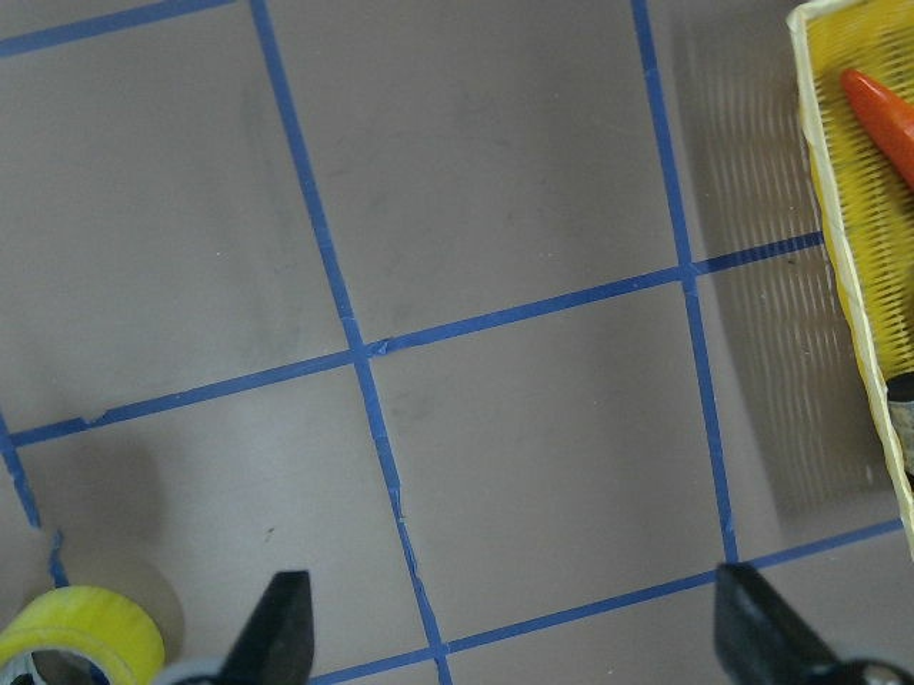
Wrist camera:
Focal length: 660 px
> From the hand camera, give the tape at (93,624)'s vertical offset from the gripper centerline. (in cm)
Down by 16.0 cm
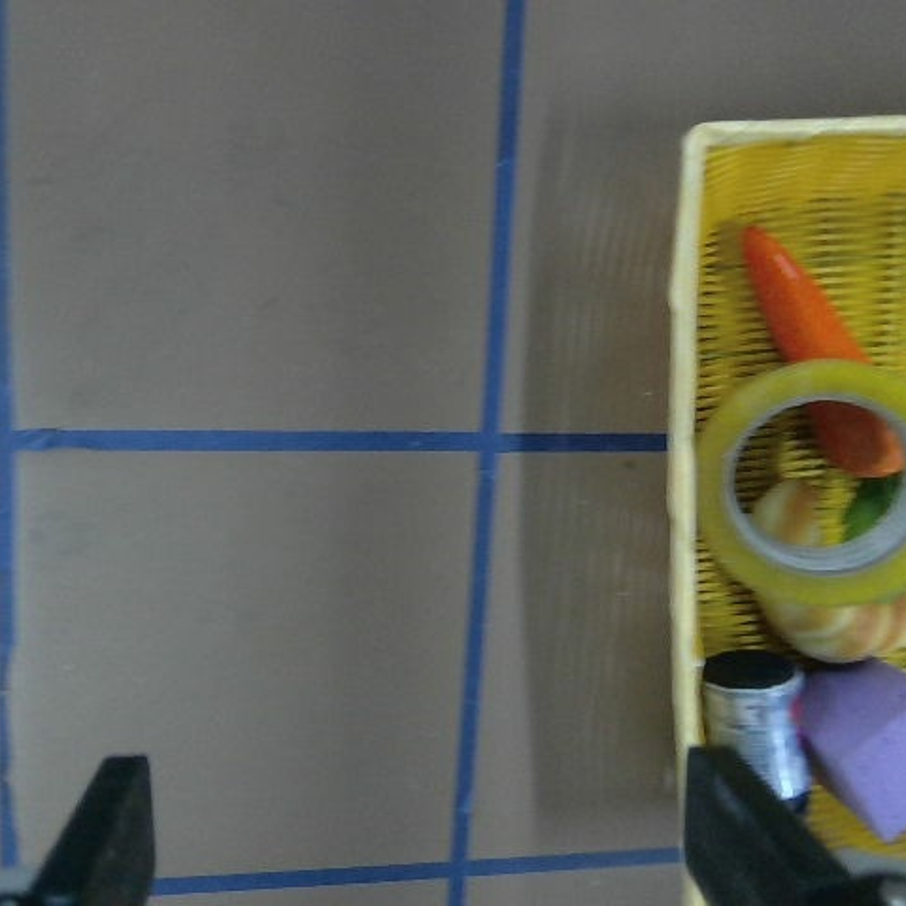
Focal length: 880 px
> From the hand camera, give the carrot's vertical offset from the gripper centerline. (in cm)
Up by 3.5 cm
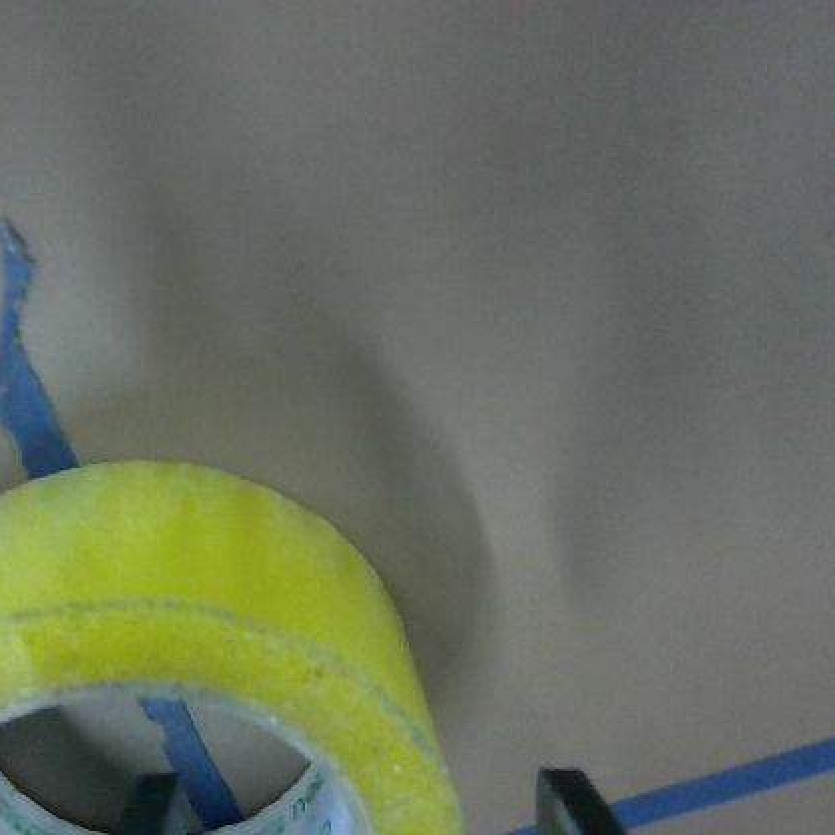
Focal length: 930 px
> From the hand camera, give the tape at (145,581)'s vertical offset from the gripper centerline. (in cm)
Up by 4.4 cm
